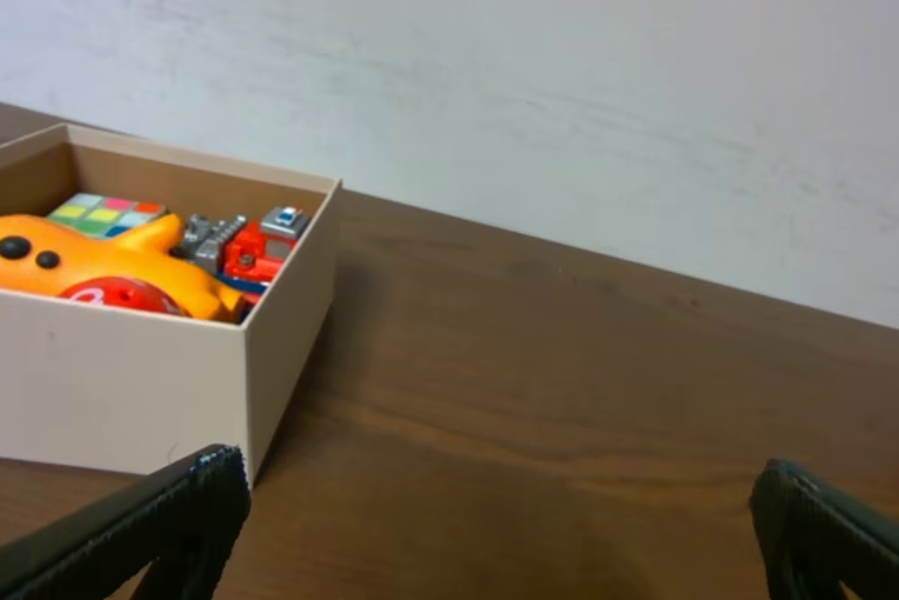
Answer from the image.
Q: Tell me whether the jaws would still fall short of the yellow toy @ x=30, y=255 once pushed 7.8 cm along their axis. Answer yes or no.
A: yes
Q: Along the tool's pointing axis, how far past the tip is the red ball @ x=127, y=292? In cm, please.
A: 15.3
Q: Left or right of the gripper: the red ball @ x=127, y=292?
A: left
Q: How far laterally do the gripper fingers have to travel to be aligned with the yellow toy @ x=30, y=255? In cm, please.
A: left: 23.5
